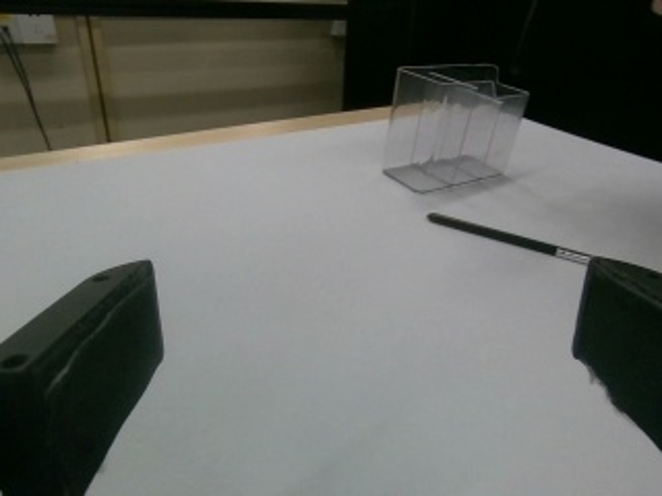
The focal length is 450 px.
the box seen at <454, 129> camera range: 39.4 centimeters
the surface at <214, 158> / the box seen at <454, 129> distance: 22.8 centimeters
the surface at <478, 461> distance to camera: 19.2 centimeters
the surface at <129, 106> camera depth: 142.9 centimeters
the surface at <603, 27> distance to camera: 88.3 centimeters
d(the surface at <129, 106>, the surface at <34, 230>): 128.8 centimeters
